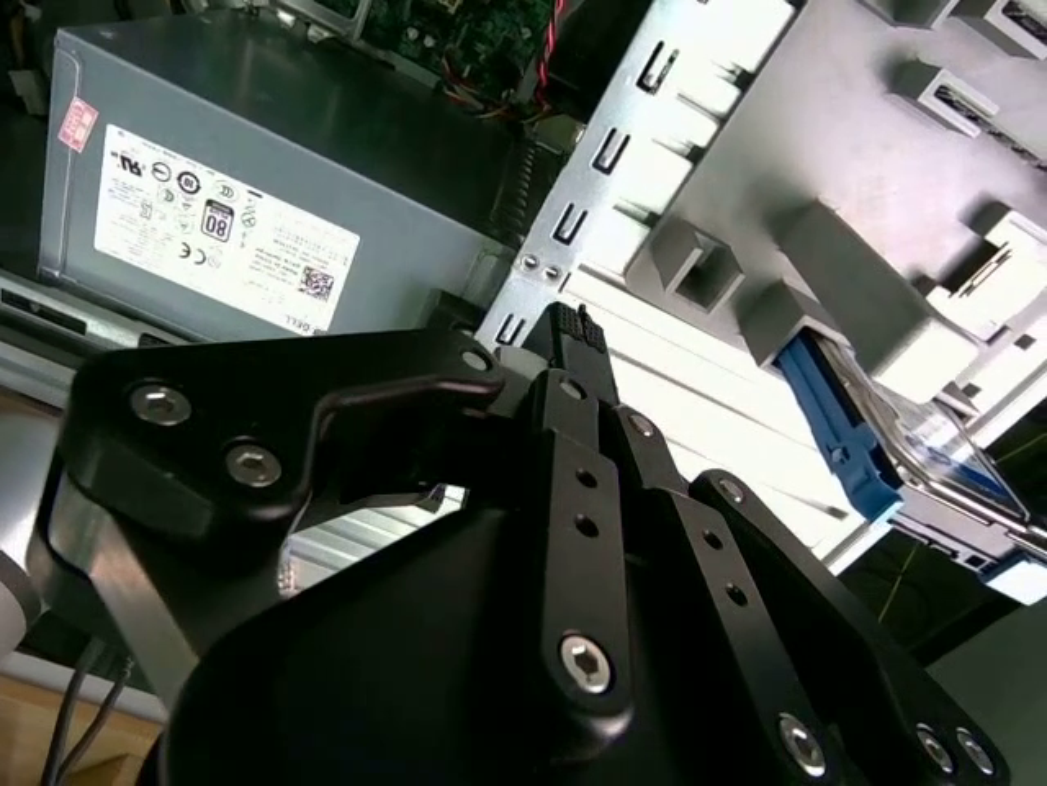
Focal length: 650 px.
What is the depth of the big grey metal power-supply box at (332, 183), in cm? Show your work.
Real size ≈ 14.3 cm
Edge pixels: (48, 162), (507, 196)
Size in the image = √((507 − 48)² + (196 − 162)²) = 460 px
Depth = focal length × real size / size in the image = 650 × 14.3 / 460 = 20.2 cm
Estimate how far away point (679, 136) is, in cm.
32.8
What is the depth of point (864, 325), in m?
0.251
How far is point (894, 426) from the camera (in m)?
0.283
